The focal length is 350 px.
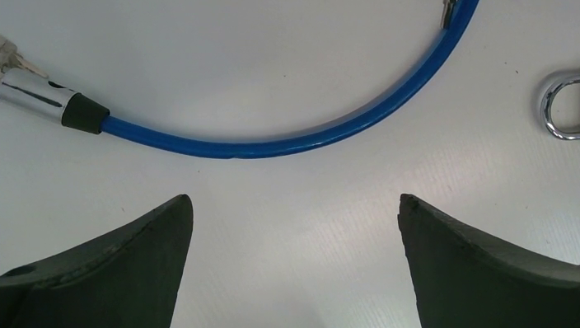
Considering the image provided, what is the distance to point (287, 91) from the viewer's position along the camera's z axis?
0.883ft

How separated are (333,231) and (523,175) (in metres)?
0.18

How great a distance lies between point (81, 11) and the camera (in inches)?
9.58

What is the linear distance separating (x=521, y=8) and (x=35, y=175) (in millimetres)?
397

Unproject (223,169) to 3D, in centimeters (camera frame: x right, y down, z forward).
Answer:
(-5.1, 0.4, 27.4)

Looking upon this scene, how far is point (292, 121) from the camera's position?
0.897ft

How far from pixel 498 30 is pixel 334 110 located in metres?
0.15

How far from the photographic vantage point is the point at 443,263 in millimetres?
103

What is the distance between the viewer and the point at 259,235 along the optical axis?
0.940 ft

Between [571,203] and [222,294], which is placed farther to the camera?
[571,203]

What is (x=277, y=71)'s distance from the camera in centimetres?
26.6

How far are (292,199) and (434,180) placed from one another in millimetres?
122

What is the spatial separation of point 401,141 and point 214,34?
0.548 ft

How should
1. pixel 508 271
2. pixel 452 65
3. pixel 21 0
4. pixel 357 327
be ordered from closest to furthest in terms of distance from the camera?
pixel 508 271, pixel 21 0, pixel 452 65, pixel 357 327

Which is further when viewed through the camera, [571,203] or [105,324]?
[571,203]

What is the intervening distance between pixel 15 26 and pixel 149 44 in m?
0.09

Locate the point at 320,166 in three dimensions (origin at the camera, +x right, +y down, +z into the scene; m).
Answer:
(0.024, 0.002, 0.282)

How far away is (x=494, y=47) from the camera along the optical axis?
28.3 cm

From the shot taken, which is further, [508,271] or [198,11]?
[198,11]

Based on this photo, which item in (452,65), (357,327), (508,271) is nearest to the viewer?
(508,271)

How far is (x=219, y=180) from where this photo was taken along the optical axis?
275 mm

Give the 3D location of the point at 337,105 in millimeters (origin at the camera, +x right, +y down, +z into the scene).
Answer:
(37, -45, 276)

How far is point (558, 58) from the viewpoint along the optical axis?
0.29m
